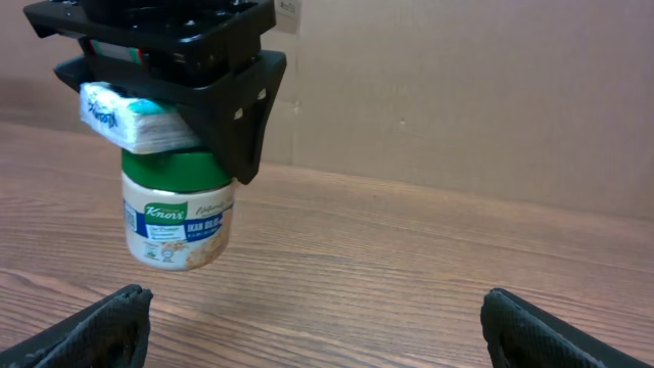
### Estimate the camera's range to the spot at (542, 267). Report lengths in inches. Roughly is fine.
17 in

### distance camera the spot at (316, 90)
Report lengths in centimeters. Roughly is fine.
59 cm

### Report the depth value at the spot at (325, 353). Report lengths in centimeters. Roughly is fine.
29 cm

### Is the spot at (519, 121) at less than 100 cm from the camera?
yes

